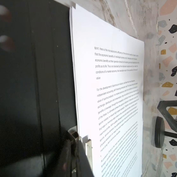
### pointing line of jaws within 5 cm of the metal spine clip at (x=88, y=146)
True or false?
True

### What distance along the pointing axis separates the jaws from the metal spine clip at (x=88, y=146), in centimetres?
Still 1.5 cm.

